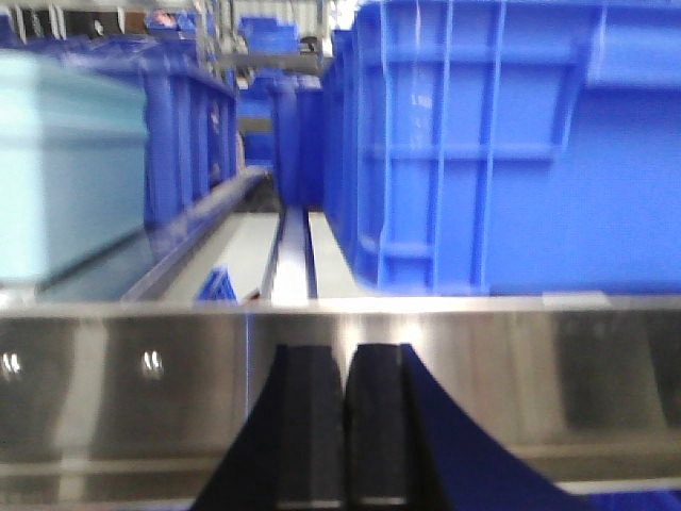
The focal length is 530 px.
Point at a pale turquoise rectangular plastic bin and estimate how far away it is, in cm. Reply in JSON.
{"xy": [71, 127], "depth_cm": 34.5}
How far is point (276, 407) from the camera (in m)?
0.091
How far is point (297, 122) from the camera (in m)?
0.705
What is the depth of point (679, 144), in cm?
30.4
